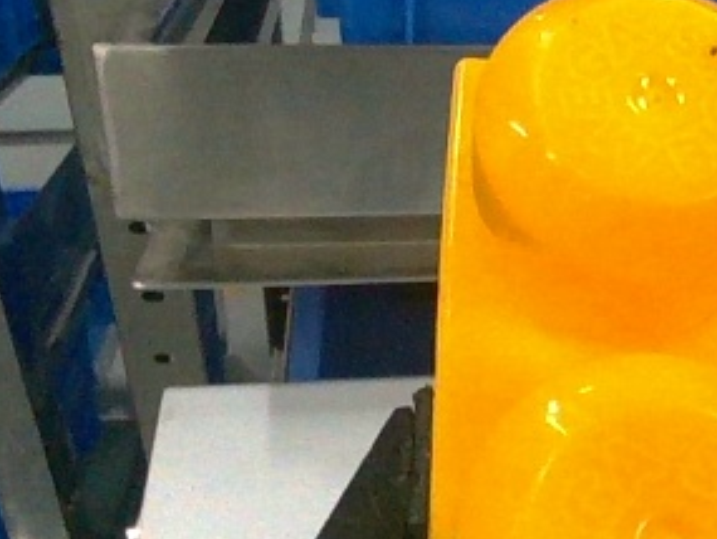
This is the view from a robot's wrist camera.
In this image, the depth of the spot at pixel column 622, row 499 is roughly 0.064 meters.
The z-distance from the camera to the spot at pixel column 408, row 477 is 0.081 meters.
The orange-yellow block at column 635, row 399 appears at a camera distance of 0.066 meters.
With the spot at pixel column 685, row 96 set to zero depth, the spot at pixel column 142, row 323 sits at 0.551 meters.
